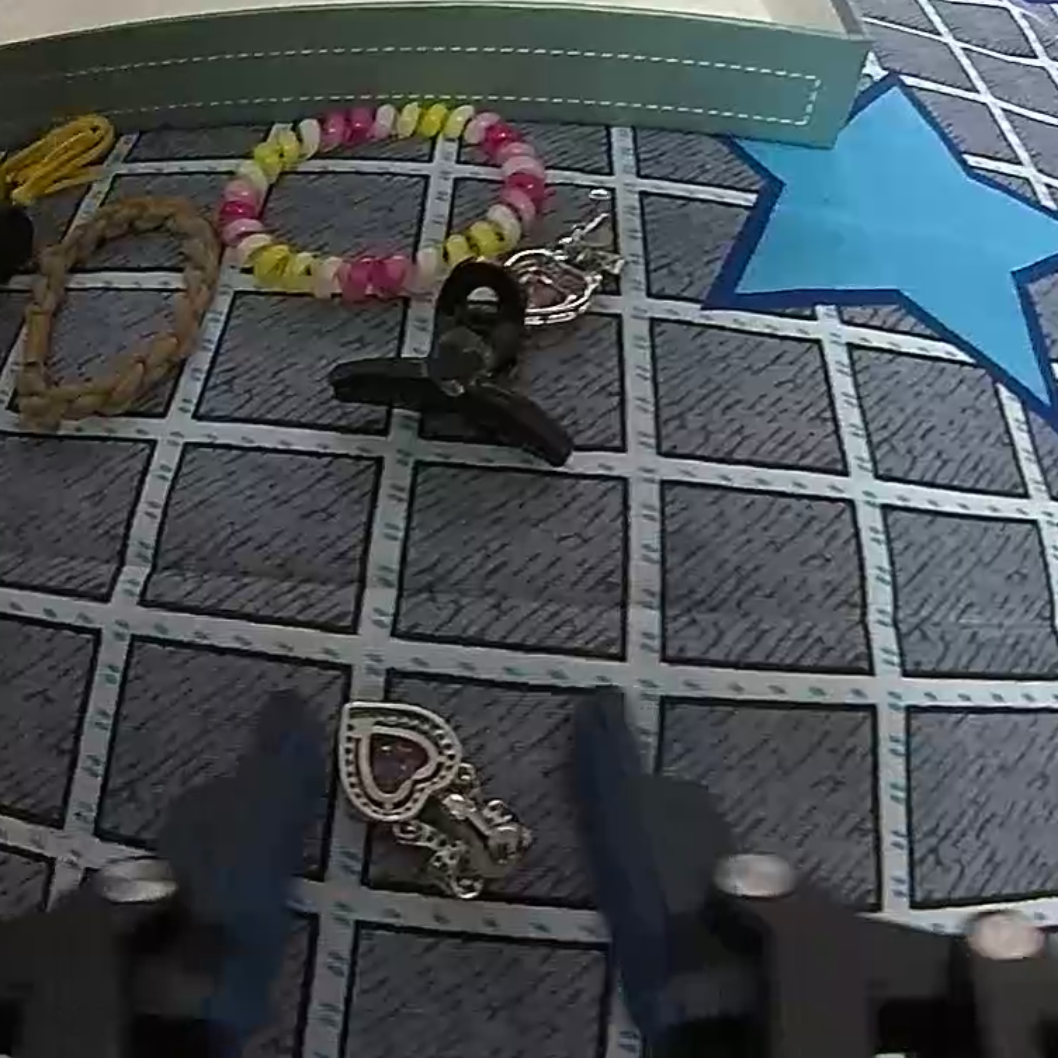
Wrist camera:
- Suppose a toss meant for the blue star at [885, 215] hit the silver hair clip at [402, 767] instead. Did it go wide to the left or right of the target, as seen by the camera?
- Left
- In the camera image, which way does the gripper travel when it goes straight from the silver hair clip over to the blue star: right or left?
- Right
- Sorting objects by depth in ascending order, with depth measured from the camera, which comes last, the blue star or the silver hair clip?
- The blue star
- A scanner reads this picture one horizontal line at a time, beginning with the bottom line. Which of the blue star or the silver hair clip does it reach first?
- The silver hair clip
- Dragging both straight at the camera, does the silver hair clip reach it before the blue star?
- Yes
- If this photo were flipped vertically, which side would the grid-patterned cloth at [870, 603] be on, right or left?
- Right
